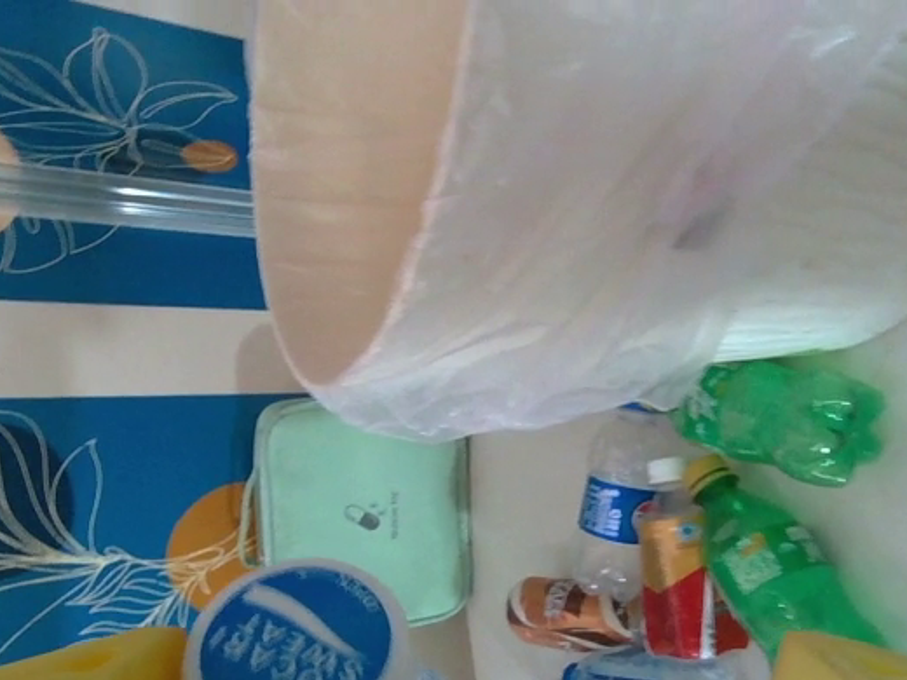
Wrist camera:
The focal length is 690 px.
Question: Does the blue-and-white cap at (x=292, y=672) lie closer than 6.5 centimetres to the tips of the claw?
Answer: Yes

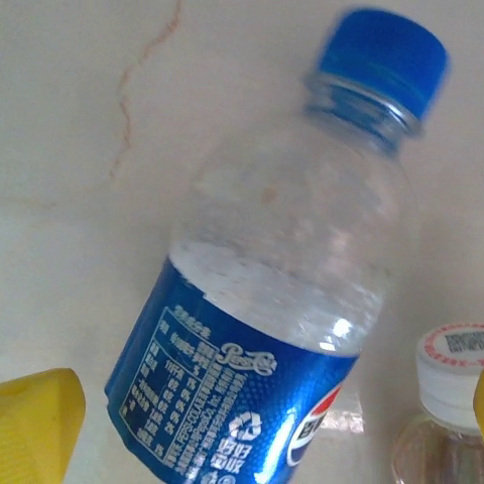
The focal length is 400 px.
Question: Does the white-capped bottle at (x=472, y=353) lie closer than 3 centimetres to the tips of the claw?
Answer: No

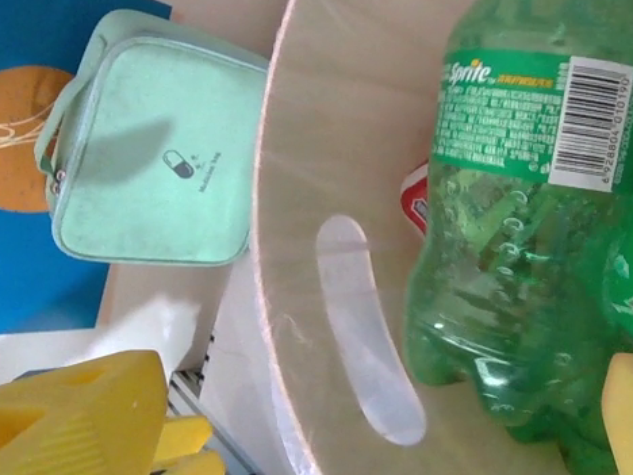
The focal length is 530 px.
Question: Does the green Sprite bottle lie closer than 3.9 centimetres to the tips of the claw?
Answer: No

